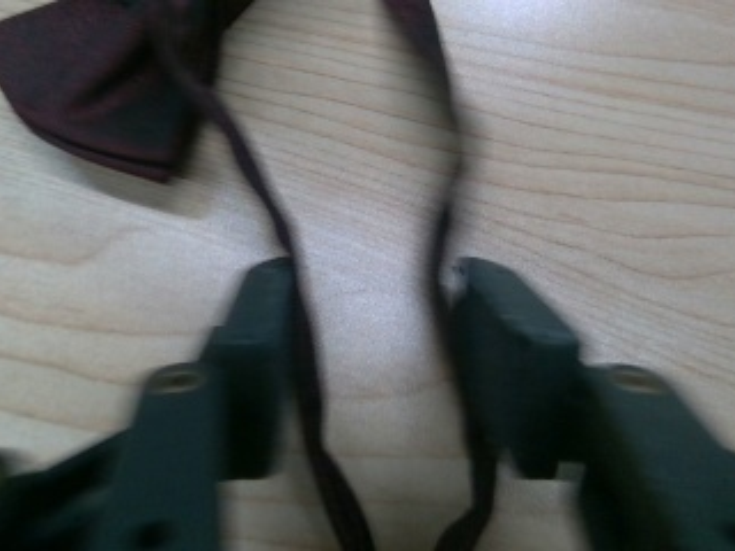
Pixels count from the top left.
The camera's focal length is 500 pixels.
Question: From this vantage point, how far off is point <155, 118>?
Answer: 4.6 in

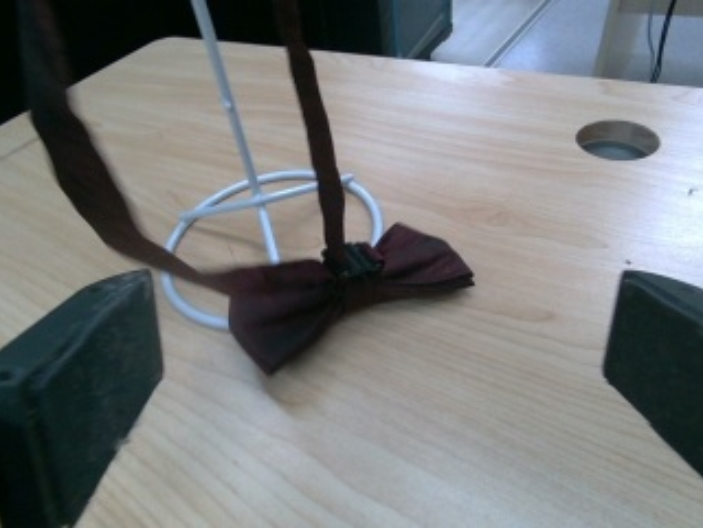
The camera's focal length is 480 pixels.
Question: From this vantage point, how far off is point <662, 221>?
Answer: 10.2 in

